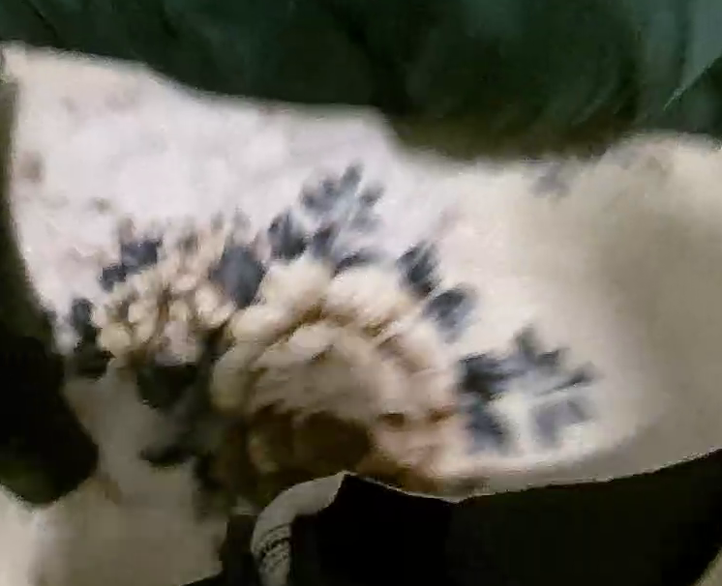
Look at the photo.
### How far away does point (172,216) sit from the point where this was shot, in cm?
21.5 cm

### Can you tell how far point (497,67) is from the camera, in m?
0.275 m

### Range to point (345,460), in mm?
186 mm

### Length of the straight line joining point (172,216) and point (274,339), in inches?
2.5 in

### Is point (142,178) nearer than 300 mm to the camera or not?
yes

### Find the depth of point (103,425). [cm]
16.6 cm

